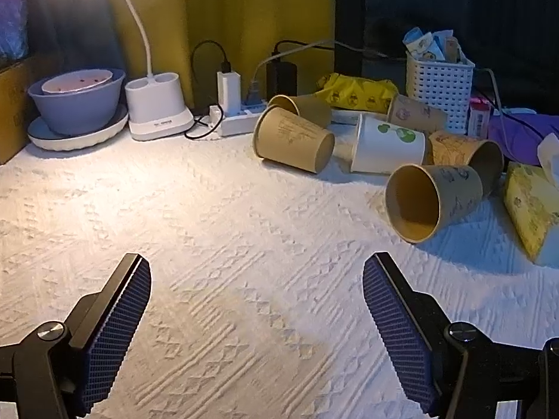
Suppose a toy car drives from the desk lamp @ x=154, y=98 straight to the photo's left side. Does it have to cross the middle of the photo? no
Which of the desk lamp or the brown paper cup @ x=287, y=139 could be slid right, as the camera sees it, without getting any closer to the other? the brown paper cup
